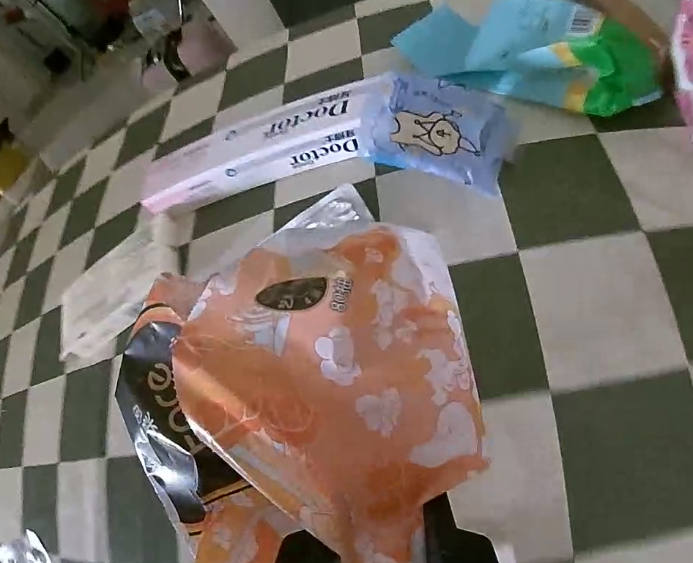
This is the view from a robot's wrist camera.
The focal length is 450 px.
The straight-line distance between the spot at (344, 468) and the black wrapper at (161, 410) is 7.6 centimetres.
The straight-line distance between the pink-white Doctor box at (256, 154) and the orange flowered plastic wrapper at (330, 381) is 23.5 centimetres.
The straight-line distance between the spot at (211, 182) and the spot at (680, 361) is 32.8 centimetres.
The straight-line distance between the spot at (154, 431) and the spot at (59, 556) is 25.9 centimetres.
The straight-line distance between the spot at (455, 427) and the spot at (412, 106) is 19.3 centimetres.
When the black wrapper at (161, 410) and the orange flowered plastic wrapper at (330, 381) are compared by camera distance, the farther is the black wrapper.
